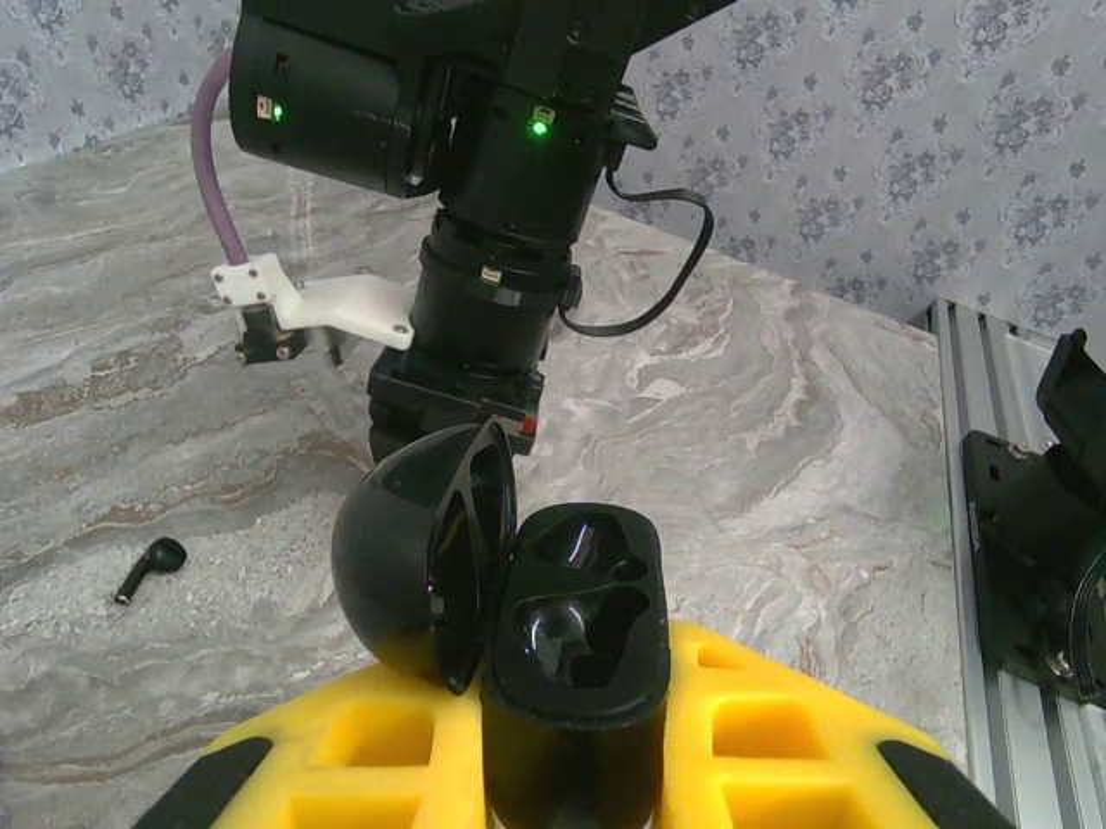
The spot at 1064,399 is 10.8 cm above the table.
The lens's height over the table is 28.7 cm.
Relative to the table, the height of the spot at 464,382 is 11.4 cm.
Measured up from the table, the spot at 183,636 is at 0.0 cm.
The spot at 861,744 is 23.0 cm above the table.
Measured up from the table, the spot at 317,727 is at 21.9 cm.
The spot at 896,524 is 0.0 cm above the table.
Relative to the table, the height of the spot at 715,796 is 23.0 cm.
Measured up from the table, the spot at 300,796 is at 22.4 cm.
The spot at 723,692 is 22.3 cm above the table.
